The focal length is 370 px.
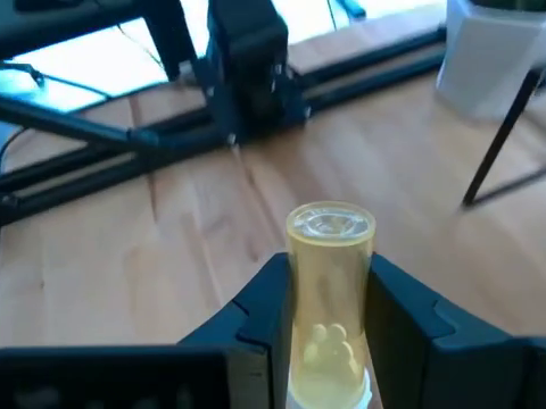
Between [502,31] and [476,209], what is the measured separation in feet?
0.621

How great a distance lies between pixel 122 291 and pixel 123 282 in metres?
0.010

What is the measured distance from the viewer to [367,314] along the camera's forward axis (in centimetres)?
9.1

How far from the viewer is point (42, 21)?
0.642 meters

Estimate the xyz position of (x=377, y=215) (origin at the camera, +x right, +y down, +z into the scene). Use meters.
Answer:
(0.117, 0.012, 0.407)

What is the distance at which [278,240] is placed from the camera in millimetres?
406

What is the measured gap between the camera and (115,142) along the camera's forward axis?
1.427ft

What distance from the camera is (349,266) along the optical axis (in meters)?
0.091

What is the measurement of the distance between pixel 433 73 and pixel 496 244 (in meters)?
0.289

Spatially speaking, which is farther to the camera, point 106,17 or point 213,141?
point 106,17

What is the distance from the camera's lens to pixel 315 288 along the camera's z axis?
94mm

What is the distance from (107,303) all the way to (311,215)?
355 mm

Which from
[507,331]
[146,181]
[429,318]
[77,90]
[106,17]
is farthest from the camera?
[106,17]

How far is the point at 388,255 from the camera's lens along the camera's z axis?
0.378 m

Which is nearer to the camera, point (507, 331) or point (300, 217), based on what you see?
point (300, 217)

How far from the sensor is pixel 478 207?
39.6 cm

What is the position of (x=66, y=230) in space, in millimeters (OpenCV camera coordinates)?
(-247, 31, 454)
